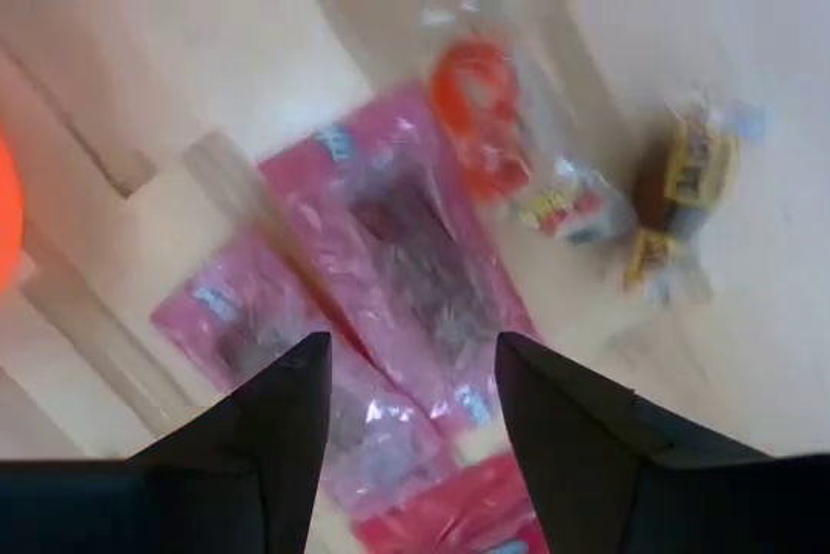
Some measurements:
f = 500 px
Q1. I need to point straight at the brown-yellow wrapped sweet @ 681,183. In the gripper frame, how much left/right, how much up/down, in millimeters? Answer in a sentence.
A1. Move the gripper 78 millimeters to the right and 30 millimeters up.

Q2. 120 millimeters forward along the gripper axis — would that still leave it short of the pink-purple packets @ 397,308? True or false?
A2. False

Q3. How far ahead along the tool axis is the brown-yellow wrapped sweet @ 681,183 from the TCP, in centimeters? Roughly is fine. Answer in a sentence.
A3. The axial distance from the jaws to the brown-yellow wrapped sweet @ 681,183 is 5 centimeters.

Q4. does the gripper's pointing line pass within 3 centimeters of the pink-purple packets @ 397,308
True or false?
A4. True

